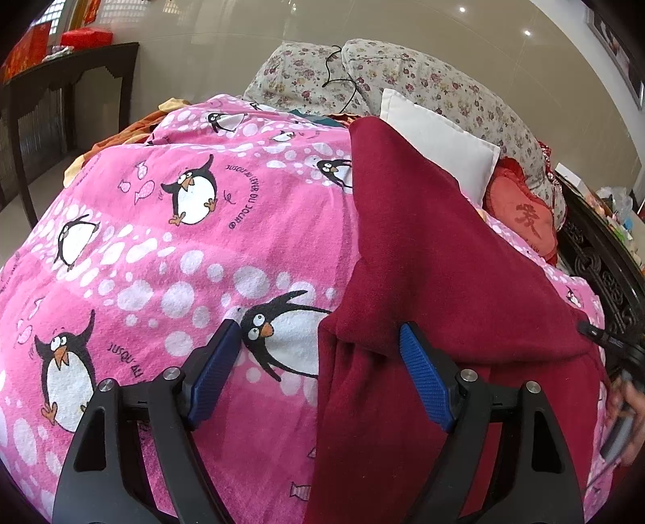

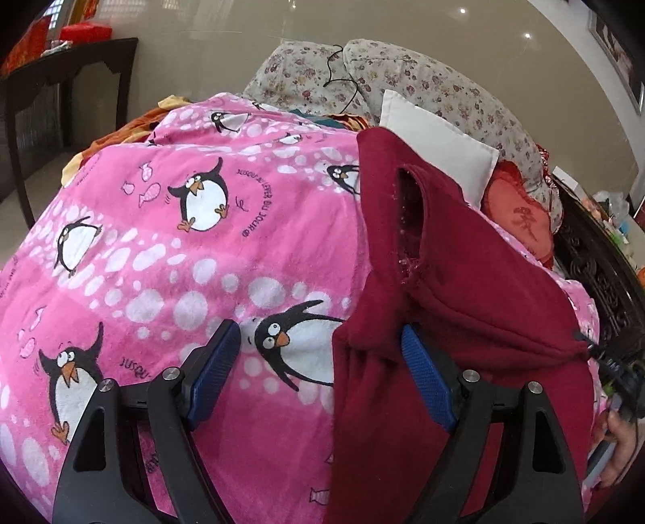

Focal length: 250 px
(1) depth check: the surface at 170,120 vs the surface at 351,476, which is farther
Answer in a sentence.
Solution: The surface at 170,120 is further away.
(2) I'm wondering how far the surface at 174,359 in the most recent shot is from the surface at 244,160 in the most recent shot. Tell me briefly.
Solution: Straight line: 13.2 centimetres.
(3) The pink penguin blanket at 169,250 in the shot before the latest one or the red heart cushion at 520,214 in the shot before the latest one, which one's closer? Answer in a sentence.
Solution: It's the pink penguin blanket.
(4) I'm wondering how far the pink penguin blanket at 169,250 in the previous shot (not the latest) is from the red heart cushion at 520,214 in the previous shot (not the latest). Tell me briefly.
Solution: Best guess: 87.9 centimetres.
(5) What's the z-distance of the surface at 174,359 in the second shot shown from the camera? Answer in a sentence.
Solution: It's 9.1 centimetres away.
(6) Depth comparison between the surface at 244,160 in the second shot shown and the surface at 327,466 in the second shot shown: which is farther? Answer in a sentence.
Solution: My answer is the surface at 244,160 in the second shot shown.
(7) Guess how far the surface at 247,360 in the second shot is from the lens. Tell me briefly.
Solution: 10.7 centimetres or so.
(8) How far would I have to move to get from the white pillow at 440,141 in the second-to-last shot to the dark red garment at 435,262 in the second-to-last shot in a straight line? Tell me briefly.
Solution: About 58.7 centimetres, straight-line.
